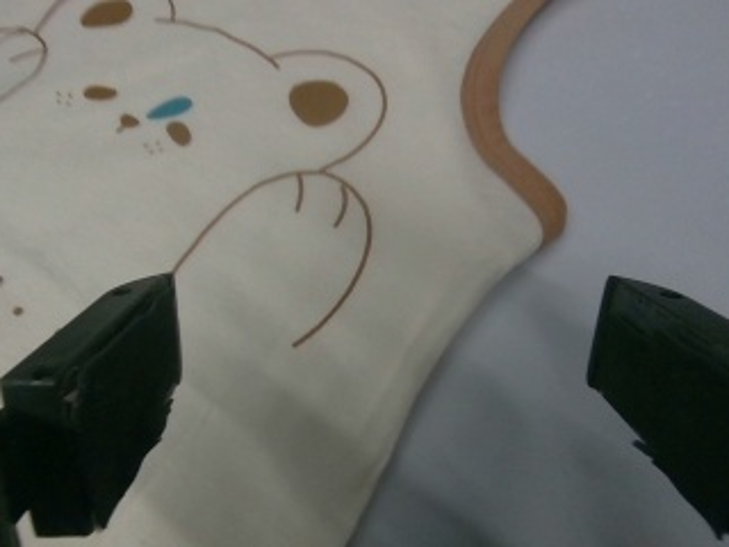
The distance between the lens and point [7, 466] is 5.8 centimeters.
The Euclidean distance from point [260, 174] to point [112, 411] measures 10.2 centimeters.
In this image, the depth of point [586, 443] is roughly 11.5 centimeters.
